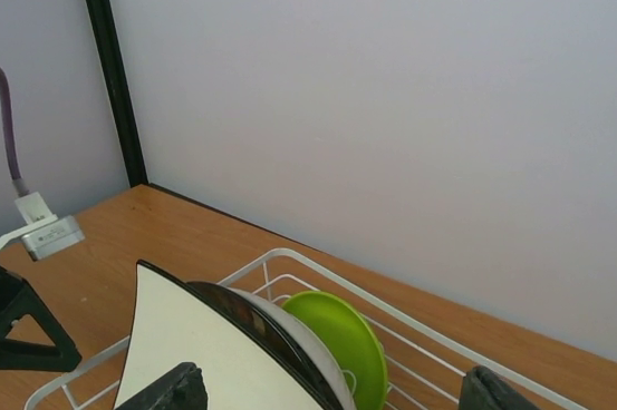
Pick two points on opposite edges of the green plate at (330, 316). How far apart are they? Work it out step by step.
Physical size ≈ 12.9 cm
Edge pixels: (308, 290), (384, 402)
Apparent size = √((384 − 308)² + (402 − 290)²) = 135 px
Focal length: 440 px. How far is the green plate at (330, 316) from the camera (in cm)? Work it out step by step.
Distance from the camera = focal length × physical size / apparent size = 440 × 12.9 / 135 = 42.0 cm
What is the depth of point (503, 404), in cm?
7.2
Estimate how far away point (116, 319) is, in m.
0.590
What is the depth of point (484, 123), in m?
0.514
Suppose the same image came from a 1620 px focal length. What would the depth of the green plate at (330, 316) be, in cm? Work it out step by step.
Distance from the camera = focal length × physical size / apparent size = 1620 × 12.9 / 135 = 154.8 cm
